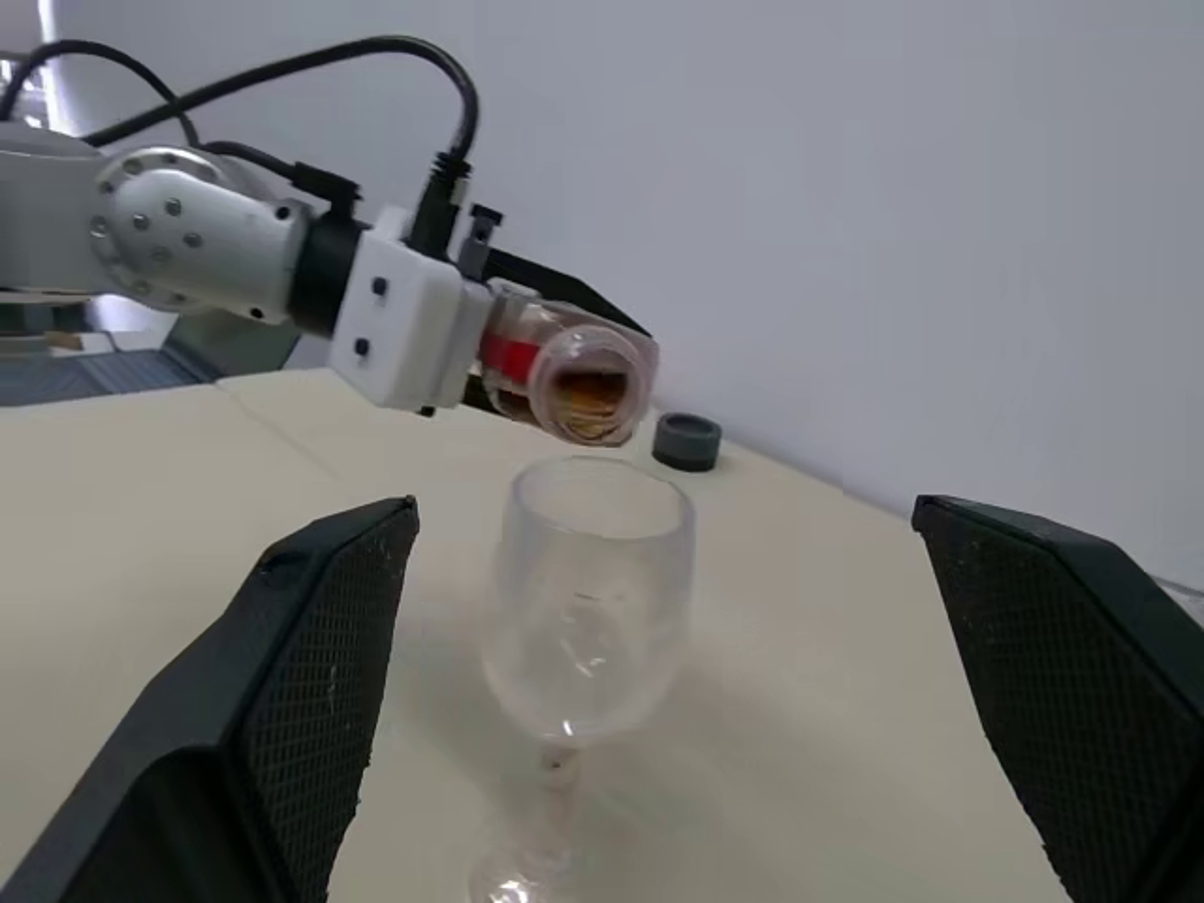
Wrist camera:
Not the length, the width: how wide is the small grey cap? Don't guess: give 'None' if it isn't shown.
2.3 in.
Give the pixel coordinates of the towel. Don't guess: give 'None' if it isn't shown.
None
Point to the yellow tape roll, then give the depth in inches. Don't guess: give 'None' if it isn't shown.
None
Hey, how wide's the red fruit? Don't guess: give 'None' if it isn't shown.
None
